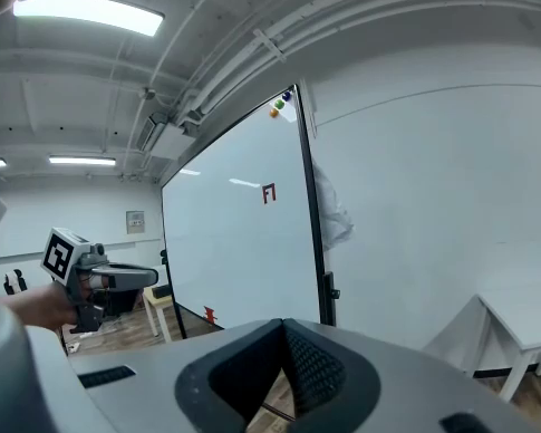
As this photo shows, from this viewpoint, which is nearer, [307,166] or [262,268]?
[307,166]

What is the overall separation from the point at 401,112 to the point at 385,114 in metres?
0.11

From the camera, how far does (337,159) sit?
3.988 ft

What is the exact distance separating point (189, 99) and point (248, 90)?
740mm

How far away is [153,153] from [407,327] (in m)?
4.16

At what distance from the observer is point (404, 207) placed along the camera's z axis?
910mm

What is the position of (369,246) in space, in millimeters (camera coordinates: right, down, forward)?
(691, 192, 1045)

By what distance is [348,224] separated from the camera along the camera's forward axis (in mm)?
394

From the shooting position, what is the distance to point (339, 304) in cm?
115.3

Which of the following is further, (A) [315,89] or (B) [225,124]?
(B) [225,124]

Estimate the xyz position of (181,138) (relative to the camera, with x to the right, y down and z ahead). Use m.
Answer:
(-1.455, -1.297, 2.538)

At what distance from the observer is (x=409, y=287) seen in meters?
0.84

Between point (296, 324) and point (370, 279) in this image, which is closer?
point (296, 324)

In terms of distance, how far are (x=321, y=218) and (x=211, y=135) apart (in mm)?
2576

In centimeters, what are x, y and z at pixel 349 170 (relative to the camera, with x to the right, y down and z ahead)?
(57.3, -35.1, 115.6)

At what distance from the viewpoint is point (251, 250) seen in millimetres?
568

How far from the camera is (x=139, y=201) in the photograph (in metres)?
4.25

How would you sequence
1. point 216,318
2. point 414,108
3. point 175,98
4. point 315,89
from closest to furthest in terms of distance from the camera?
point 216,318
point 414,108
point 315,89
point 175,98

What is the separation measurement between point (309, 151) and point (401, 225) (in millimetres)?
911

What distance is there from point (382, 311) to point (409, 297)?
0.755 feet

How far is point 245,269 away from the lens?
23.17 inches

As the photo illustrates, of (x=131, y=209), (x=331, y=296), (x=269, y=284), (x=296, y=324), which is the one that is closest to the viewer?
(x=296, y=324)

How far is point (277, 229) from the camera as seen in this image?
498 millimetres
